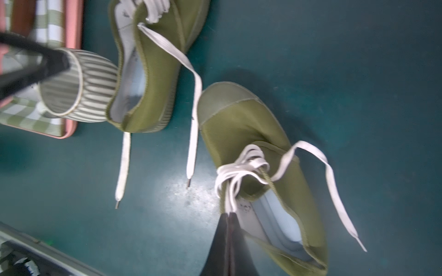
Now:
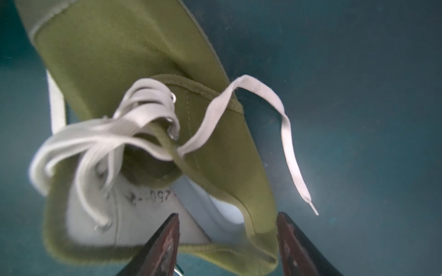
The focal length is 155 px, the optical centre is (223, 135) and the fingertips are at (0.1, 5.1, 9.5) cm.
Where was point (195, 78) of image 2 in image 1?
[272, 142]
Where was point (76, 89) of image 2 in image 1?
[215, 146]
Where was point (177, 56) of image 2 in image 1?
[263, 132]
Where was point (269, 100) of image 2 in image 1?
[315, 153]
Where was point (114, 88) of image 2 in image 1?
[232, 146]
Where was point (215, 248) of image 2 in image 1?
[278, 252]
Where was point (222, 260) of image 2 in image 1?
[283, 263]
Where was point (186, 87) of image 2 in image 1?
[267, 147]
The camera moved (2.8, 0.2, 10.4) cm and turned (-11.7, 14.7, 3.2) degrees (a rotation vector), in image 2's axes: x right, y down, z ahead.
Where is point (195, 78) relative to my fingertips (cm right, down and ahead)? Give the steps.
Match in image 1: (272, 142)
Lens distortion: small
Corrected for the turn = (272, 142) rotated by (11.7, -14.7, -3.2) degrees = (230, 109)
Parallax in x = 230 - 195 = 35 px
Pixels from centre = 230 - 223 = 7 px
Depth = (focal length * move right - pixels from centre * move ahead) / parallax = (155 * 2.8 - 7 * 10.4) / 35 = (434 - 72.8) / 35 = 361.2 / 35 = 10.3 cm
Right of the camera: about -1.9 cm
Down from the camera: about -3.6 cm
From the fingertips = (right, down, depth) - fingertips = (-1.9, -3.6, 10.3) - (0.1, 5.1, 9.5) = (-2.0, -8.7, 0.8) cm
Is that point where the fingertips would close? no
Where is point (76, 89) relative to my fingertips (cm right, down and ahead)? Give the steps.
Match in image 1: (215, 146)
Lens distortion: small
Corrected for the turn = (215, 146) rotated by (11.7, -14.7, -3.2) degrees = (173, 115)
Parallax in x = 173 - 76 = 97 px
Pixels from centre = 173 - 223 = -50 px
Depth = (focal length * move right - pixels from centre * move ahead) / parallax = (155 * 2.8 - (-50) * 10.4) / 97 = (434 - (-520)) / 97 = 954 / 97 = 9.8 cm
Right of the camera = (x - centre x) * depth / focal length = (76 - 223) * 9.8 / 155 = -9.3 cm
Down from the camera = (y - centre y) * depth / focal length = (89 - 135) * 9.8 / 155 = -2.9 cm
From the fingertips = (right, down, depth) - fingertips = (-9.3, -2.9, 9.8) - (0.1, 5.1, 9.5) = (-9.4, -8.0, 0.3) cm
Is that point where the fingertips would close? no
